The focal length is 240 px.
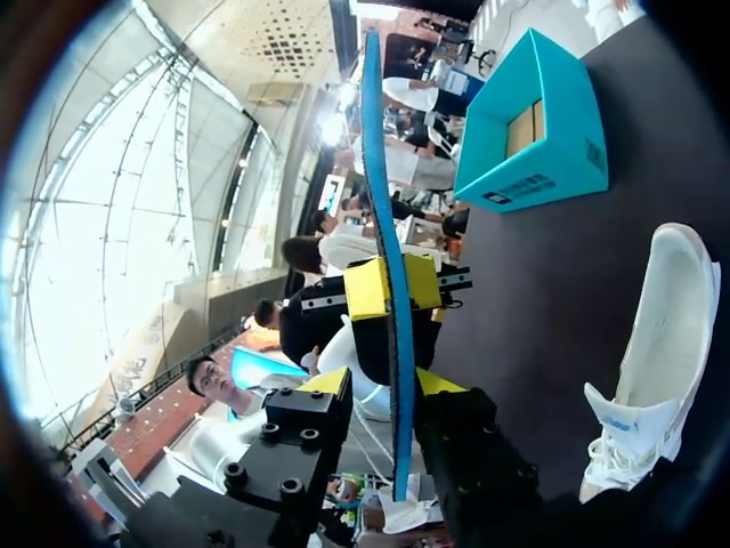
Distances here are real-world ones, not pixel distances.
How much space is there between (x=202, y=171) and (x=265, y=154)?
2.008 meters

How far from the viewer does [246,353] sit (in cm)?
136.7

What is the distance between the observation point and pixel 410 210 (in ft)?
9.865

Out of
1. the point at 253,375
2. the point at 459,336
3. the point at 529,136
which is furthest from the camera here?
the point at 253,375

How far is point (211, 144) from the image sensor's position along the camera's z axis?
145.70 inches

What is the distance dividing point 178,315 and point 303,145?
5439 mm

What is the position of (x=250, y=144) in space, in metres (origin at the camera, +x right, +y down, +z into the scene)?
(-3.411, -3.540, 4.816)

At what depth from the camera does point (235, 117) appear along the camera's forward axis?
3995mm

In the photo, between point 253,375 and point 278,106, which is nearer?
point 253,375

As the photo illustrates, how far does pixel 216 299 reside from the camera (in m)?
4.902

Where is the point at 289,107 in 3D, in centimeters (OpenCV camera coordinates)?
(-245.5, -458.1, 480.2)

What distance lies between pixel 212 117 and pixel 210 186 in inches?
66.17

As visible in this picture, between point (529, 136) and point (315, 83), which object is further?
point (315, 83)

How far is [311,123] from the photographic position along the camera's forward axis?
5.696 meters

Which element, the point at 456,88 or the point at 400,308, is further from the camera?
the point at 456,88

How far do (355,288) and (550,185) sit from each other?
0.374m

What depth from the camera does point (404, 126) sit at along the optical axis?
339.5 centimetres

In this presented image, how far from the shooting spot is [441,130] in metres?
3.274

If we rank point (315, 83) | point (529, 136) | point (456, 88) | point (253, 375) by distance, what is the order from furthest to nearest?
point (315, 83), point (456, 88), point (253, 375), point (529, 136)

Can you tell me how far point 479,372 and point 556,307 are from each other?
0.260m

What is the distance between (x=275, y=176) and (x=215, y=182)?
1.950 m

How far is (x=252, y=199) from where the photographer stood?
5.511 m

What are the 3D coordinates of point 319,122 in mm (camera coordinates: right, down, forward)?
(-1797, -4593, 5724)
